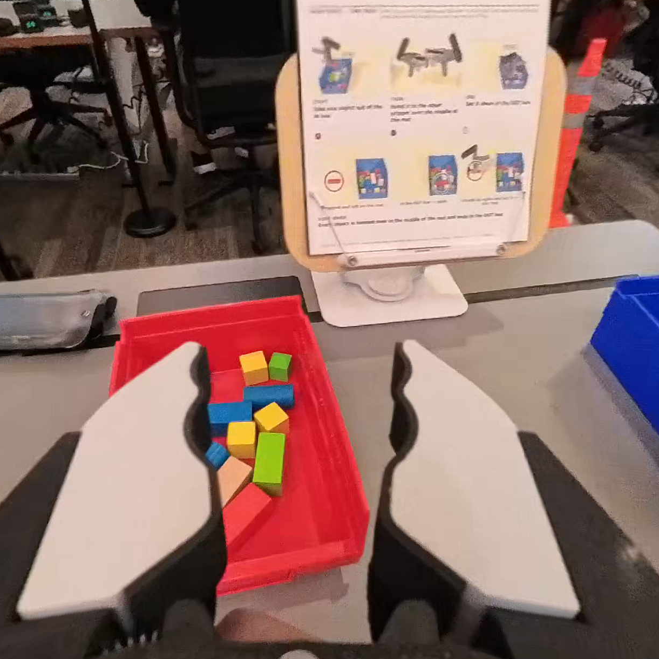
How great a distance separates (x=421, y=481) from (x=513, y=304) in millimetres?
683

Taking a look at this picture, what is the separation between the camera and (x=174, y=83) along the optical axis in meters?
1.752

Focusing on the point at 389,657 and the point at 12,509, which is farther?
the point at 12,509

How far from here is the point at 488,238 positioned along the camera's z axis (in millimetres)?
578

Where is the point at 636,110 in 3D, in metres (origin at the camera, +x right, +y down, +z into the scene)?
(1.842, -1.286, 2.912)

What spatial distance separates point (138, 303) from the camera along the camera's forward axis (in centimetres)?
66.7

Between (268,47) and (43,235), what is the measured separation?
1.294m

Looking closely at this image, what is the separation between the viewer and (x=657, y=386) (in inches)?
20.69

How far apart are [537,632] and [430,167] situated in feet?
1.805

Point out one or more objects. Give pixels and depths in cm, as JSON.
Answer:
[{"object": "red bin", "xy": [340, 504], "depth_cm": 40.3}]

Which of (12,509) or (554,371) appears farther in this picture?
(554,371)

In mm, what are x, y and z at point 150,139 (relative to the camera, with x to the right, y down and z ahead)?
(-1124, -1152, 2804)

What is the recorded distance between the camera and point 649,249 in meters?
0.827

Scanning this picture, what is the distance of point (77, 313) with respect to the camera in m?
0.596

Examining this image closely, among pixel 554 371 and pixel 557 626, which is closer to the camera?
pixel 557 626

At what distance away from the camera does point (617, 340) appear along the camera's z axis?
0.588m

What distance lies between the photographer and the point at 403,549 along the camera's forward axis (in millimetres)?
66

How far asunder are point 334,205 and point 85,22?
82.10 inches
